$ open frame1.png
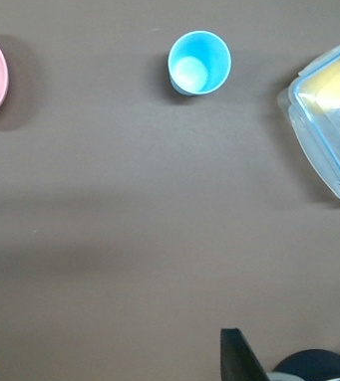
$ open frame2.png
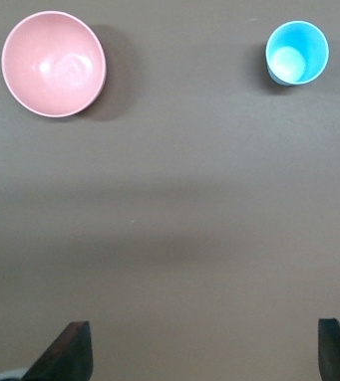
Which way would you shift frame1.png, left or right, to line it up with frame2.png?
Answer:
right
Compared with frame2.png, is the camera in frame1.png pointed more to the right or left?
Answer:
right
